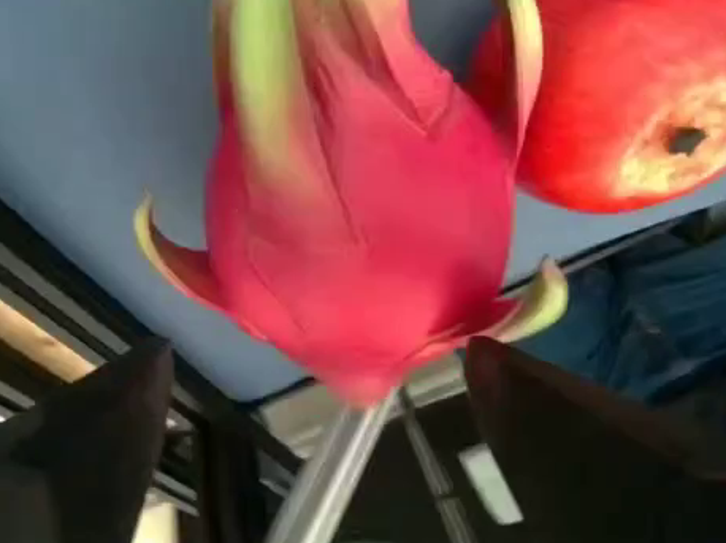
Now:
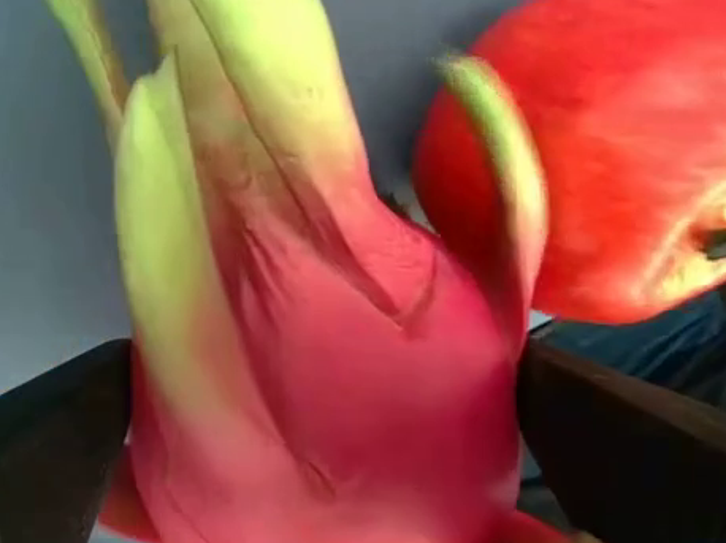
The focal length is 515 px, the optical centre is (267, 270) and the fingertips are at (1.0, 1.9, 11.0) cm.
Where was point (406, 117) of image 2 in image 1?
[459, 41]
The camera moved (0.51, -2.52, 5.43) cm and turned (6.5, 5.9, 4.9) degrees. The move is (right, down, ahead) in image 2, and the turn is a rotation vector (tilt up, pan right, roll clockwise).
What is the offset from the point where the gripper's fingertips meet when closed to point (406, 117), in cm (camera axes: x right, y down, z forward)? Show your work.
Same point in image 1: (459, 41)
Lens distortion: small
Without the rotation = (459, 41) rotated by (-6.5, -5.9, -4.9) degrees = (378, 101)
Parallax in x = 378 - 406 = -28 px
Pixels from centre = 378 - 267 = 111 px
Depth = (focal length * move right - pixels from centre * move ahead) / parallax = (515 * 0.51 - 111 * 5.43) / (-28) = (262.65 - 602.73) / (-28) = -340.08 / (-28) = 12.1 cm
Right of the camera = (x - centre x) * depth / focal length = (406 - 267) * 12.1 / 515 = 3.3 cm
Down from the camera = (y - centre y) * depth / focal length = (117 - 270) * 12.1 / 515 = -3.6 cm
Offset = (right, down, depth) - fingertips = (3.3, -3.6, 12.1) - (1.0, 1.9, 11.0) = (2.3, -5.5, 1.1) cm
Between the fingers? no
